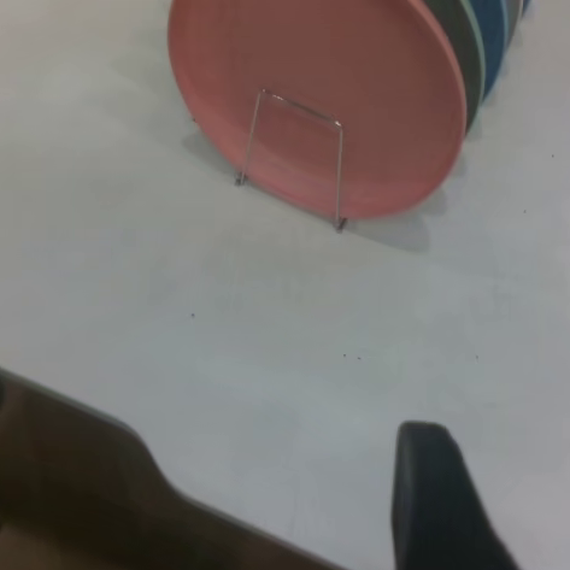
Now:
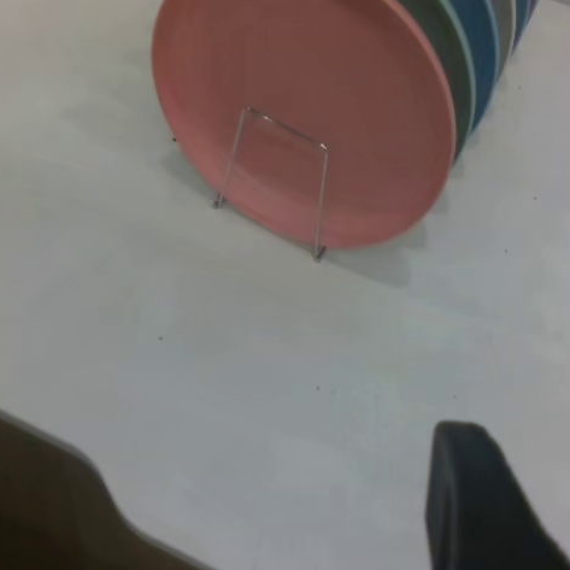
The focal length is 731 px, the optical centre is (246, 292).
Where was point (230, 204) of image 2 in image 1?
[252, 181]
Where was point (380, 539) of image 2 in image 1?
hidden
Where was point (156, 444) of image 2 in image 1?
[193, 414]
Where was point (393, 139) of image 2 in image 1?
[405, 112]
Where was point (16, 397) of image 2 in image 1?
[62, 376]
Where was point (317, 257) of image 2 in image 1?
[338, 228]
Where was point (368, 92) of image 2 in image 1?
[378, 69]
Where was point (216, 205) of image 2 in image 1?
[238, 183]
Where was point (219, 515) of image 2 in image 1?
[256, 477]
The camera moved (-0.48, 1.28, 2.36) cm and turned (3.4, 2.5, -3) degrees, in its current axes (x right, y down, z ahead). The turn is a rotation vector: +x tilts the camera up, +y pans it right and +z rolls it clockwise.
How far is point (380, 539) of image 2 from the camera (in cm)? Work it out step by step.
Match in image 1: hidden, so can't triangulate
Estimated depth ≈ 41.7 cm
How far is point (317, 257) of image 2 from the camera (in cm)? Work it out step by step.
Match in image 1: (338, 228)
Lens distortion: small
Without the rotation = (338, 228) rotated by (-3.4, -2.5, 3) degrees = (308, 276)
Shift in y = 276 - 257 = 19 px
Pixels from centre = 276 - 292 = -16 px
Depth = (focal length * move down - pixels from centre * move ahead) / shift = (731 * 1.28 - (-16) * 2.36) / 19 = (935.68 - (-37.76)) / 19 = 973.44 / 19 = 51.2 cm
